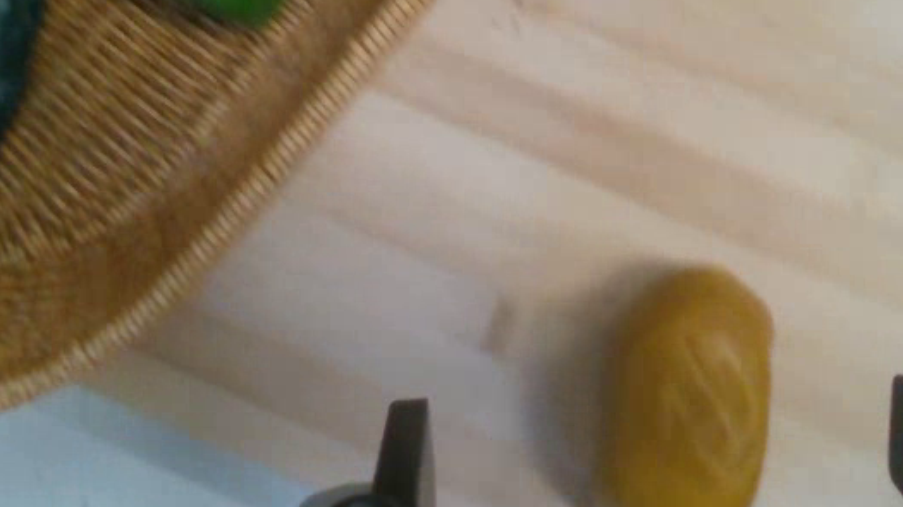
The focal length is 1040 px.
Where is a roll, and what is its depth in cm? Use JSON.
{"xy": [692, 408], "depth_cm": 30.1}
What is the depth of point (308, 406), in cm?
36.2
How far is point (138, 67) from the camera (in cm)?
35.4
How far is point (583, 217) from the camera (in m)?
0.353
